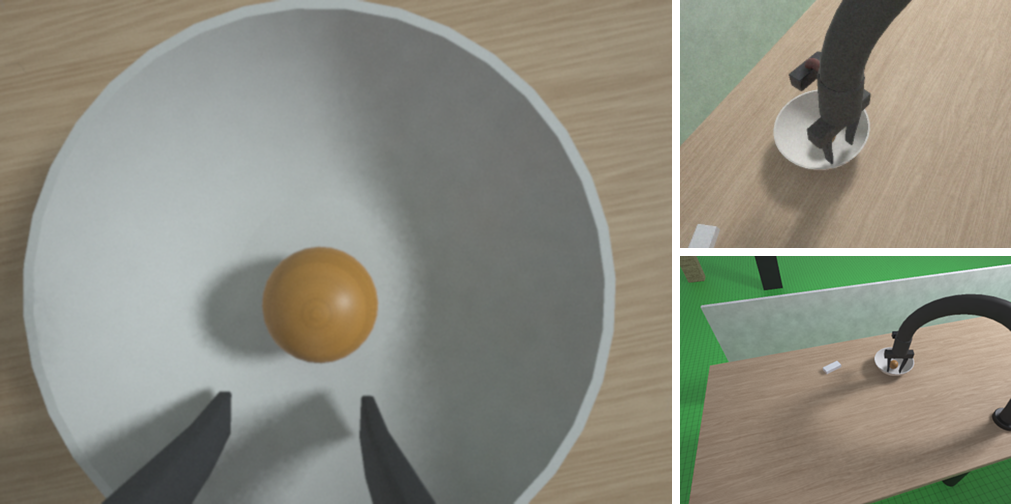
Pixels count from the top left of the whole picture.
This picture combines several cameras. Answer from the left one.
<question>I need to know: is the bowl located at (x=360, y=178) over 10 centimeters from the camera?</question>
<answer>yep</answer>
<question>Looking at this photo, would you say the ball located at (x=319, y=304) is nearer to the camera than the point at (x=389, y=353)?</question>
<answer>yep</answer>
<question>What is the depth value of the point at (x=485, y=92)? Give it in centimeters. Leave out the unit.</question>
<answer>11.2</answer>
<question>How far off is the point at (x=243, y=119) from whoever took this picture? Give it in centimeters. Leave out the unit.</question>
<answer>13.4</answer>
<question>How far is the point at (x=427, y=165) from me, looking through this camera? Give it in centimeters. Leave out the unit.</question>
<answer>13.9</answer>
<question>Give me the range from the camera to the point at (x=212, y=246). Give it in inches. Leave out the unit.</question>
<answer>5.9</answer>
